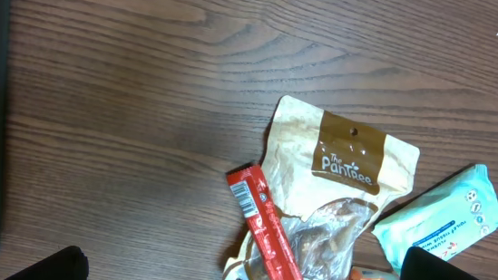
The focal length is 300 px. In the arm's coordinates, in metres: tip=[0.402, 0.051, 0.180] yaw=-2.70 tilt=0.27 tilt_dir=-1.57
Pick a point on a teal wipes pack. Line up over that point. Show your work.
Teal wipes pack: at (453, 216)
Where the gripper would land: (216, 154)
Gap right in the image ≈ 0.236 m
Gap up in the image ≈ -0.063 m
Image right, in the arm's axes = (cos(yaw), sin(yaw)) = (cos(-2.70), sin(-2.70)) = (-0.904, -0.427)
Image up, in the arm's axes = (-sin(yaw), cos(yaw)) = (0.427, -0.904)
Move = gap right × image right + gap up × image up = 0.236 × (-0.904, -0.427) + (-0.063) × (0.427, -0.904) = (-0.240, -0.044) m
Goal = tip + move = (0.402, 0.051) + (-0.240, -0.044) = (0.162, 0.007) m
Distance to move = √((-0.240)² + (-0.044)²) = 0.244 m
Lined up before the move (within 0.02 m)? 0.244 ≥ 0.02, so no
